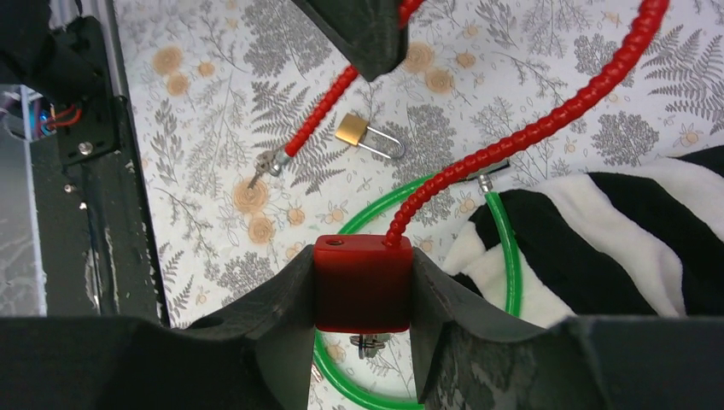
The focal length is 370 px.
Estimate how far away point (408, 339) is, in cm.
34.3
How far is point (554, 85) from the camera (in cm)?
38.7
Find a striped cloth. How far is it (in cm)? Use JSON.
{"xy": [619, 231], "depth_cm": 29.1}
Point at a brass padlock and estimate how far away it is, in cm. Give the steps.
Location: (353, 128)
Opposite edges: (340, 124), (404, 153)
Apparent size = √((404 - 340)² + (153 - 124)²) = 70 px
Actual size ≈ 7.4 cm
Distance = focal length · actual size / apparent size = 370 · 7.4 / 70 = 39.1 cm
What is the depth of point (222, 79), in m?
0.435
